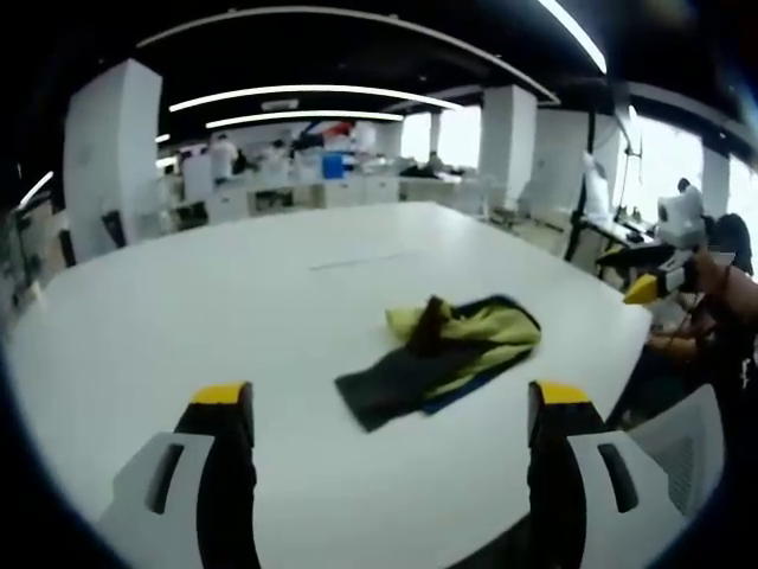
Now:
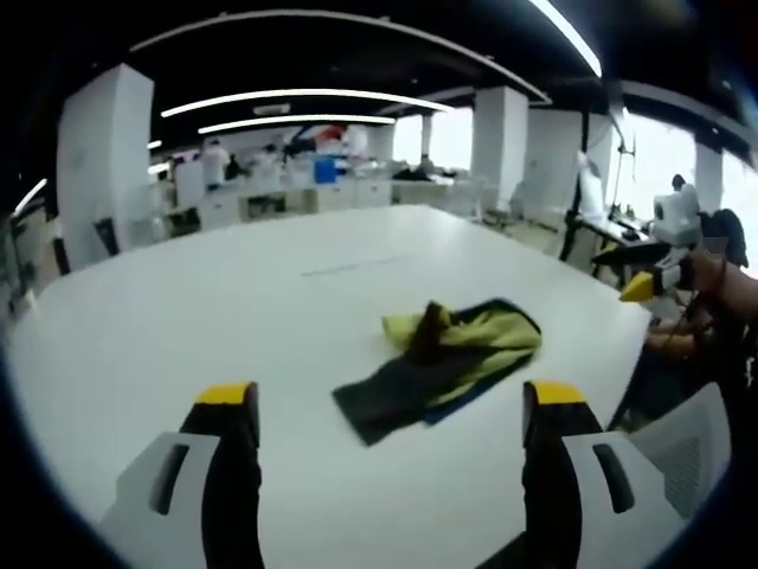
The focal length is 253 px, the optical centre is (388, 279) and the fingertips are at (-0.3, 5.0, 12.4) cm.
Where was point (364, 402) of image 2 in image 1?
[365, 391]
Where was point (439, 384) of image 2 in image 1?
[439, 376]
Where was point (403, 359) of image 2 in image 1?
[405, 350]
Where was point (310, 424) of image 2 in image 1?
[312, 412]
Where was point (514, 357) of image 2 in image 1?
[513, 352]
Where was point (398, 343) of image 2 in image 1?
[400, 335]
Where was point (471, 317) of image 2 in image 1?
[472, 311]
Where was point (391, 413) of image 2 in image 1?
[391, 402]
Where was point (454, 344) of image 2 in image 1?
[454, 337]
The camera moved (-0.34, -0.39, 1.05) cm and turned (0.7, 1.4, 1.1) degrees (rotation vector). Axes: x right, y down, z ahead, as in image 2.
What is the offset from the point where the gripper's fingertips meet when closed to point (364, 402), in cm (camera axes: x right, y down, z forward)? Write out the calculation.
Match in image 1: (365, 391)
Lens distortion: small
With the camera's turn undone = (365, 391) rotated by (-0.7, -1.4, -1.1) degrees = (361, 395)
Disparity in y = 395 − 402 = -7 px, too small to triangulate
Depth by eye ≈ 25.6 cm
Right of the camera ≈ -2.7 cm
Down from the camera ≈ 13.6 cm
Offset = (right, down, depth) − fingertips = (-2.7, 13.6, 25.6) − (-0.3, 5.0, 12.4) = (-2.4, 8.6, 13.2) cm
If I closed now, would that point be between the fingertips? no
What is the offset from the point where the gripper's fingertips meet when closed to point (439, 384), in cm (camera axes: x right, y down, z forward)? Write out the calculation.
Match in image 1: (439, 376)
Lens distortion: small
With the camera's turn undone = (439, 376) rotated by (-0.7, -1.4, -1.1) degrees = (435, 378)
Disparity in y = 378 − 384 = -6 px, too small to triangulate
Depth by eye ≈ 26.4 cm
Right of the camera ≈ 5.8 cm
Down from the camera ≈ 11.9 cm
Offset = (right, down, depth) − fingertips = (5.8, 11.9, 26.4) − (-0.3, 5.0, 12.4) = (6.1, 6.9, 14.0) cm
If I closed now, would that point be between the fingertips? no
